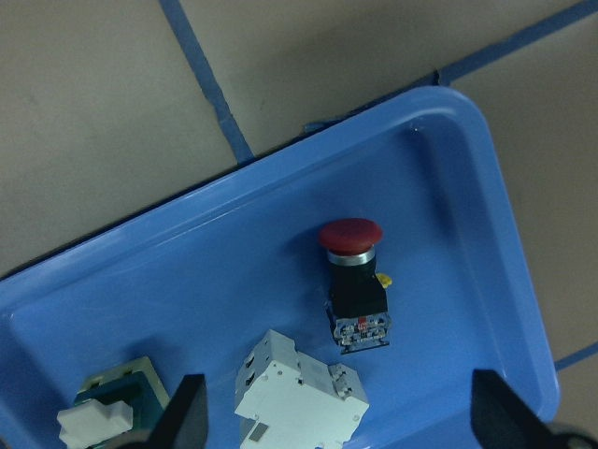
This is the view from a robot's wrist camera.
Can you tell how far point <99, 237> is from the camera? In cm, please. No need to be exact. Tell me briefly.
22 centimetres.
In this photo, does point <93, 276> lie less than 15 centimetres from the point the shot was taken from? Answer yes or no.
no
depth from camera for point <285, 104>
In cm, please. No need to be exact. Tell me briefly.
Looks like 24 centimetres.
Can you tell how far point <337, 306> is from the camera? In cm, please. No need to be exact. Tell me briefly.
That's 25 centimetres.
